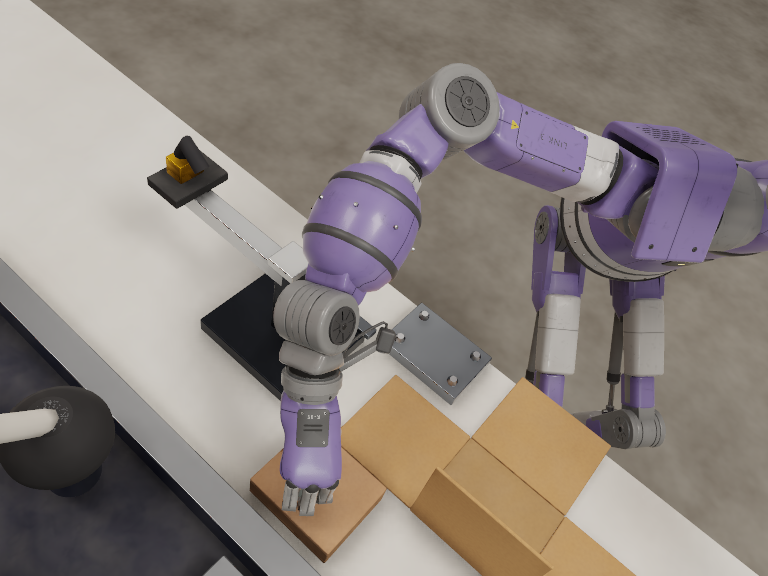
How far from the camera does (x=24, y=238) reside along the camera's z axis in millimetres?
1002

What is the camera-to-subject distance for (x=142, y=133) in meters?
1.183

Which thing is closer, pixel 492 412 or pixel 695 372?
pixel 492 412

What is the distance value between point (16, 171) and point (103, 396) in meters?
0.497

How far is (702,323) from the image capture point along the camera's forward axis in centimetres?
223.7

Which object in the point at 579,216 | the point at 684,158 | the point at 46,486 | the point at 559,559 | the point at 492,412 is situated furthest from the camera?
the point at 579,216

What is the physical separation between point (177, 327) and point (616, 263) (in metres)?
0.762

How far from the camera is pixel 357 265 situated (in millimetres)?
674

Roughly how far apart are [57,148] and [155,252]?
0.928ft

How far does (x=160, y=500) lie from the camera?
78.5cm

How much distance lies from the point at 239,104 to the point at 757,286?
2002 millimetres

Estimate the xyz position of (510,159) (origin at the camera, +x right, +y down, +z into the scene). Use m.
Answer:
(0.150, -0.153, 0.791)

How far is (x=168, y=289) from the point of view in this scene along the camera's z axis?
99.5cm

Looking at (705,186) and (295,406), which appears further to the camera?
(705,186)

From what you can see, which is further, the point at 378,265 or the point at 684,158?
the point at 684,158

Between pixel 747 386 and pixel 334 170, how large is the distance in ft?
5.028

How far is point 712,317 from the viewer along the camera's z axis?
2.262m

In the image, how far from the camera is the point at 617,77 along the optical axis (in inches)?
121.33

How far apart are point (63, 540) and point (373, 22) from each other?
269.6 centimetres

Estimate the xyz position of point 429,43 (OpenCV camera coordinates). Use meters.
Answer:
(0.202, -1.088, 2.960)

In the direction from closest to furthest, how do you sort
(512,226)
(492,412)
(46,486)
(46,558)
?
(46,486), (46,558), (492,412), (512,226)

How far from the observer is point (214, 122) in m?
2.388

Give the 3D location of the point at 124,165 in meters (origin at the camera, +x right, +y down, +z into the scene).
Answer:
(-0.440, -0.208, 1.128)
